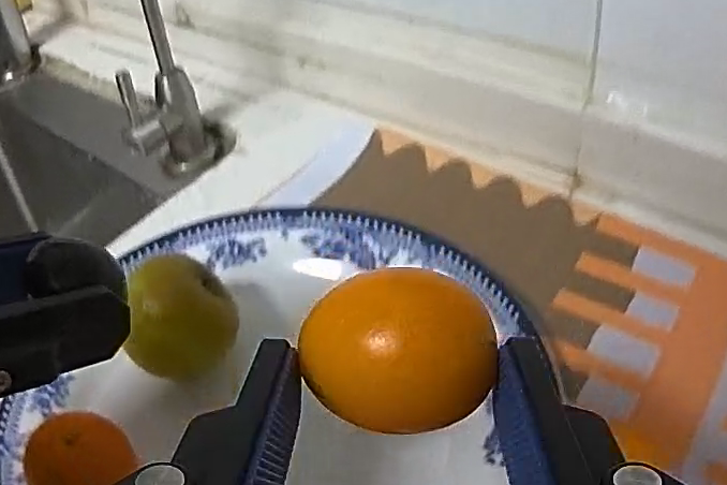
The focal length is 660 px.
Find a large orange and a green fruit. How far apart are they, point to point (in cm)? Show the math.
Large orange: pixel (398, 348), depth ≈ 11.1 cm
Green fruit: pixel (180, 316), depth ≈ 23.0 cm
Difference in the image plane ≈ 8.2 cm
Depth difference = 23.0 - 11.1 = 11.9 cm
Total distance = √(difference in the image plane² + depth difference²) = √(8.2² + 11.9²) = 14.5 cm
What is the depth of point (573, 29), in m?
0.309
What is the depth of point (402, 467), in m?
0.214
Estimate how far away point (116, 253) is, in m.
0.314
